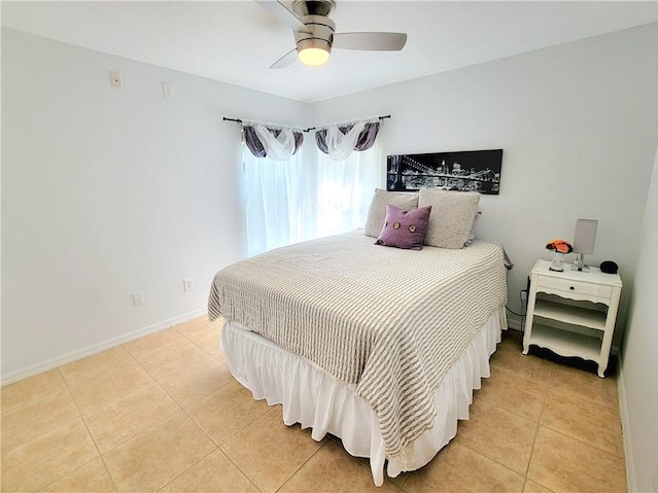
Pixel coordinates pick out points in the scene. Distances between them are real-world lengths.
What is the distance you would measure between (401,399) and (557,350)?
5.47ft

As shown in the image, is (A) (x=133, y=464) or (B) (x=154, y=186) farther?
(B) (x=154, y=186)

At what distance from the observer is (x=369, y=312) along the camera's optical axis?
4.43ft

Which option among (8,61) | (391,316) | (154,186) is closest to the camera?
(391,316)

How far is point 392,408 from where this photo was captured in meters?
1.21

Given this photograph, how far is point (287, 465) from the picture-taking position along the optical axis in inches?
58.2

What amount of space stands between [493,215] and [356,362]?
2.10 meters

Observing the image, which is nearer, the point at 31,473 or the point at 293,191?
the point at 31,473

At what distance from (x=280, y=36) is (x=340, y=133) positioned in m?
1.54

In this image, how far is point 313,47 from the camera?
1.63 metres

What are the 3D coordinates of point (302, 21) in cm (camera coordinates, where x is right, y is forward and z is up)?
(-14, 162, 119)

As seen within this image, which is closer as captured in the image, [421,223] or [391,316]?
[391,316]

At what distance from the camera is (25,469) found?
4.83ft

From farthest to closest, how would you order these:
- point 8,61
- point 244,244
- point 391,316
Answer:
1. point 244,244
2. point 8,61
3. point 391,316

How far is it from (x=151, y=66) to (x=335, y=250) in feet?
7.04

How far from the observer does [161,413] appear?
6.02 feet

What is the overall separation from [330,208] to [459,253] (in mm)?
1950

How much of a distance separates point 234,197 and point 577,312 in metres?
3.20

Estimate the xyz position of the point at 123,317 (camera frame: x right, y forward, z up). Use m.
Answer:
(-1.76, 2.62, -0.61)

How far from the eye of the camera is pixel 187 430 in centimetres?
170

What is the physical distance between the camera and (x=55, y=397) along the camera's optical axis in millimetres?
1972

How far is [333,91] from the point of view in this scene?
3416 mm

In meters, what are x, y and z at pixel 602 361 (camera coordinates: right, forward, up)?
(1.84, 2.06, -0.77)
